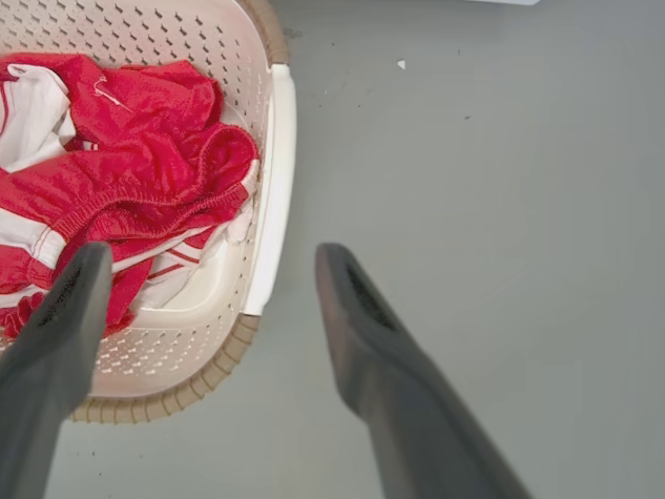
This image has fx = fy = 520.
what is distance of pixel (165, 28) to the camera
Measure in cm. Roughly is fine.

31 centimetres

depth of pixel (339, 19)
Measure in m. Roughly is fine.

0.41 metres

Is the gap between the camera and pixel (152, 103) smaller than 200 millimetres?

No

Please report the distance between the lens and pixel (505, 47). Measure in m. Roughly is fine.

0.42 metres

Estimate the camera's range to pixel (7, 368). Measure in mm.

70 millimetres

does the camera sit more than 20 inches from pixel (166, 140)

No

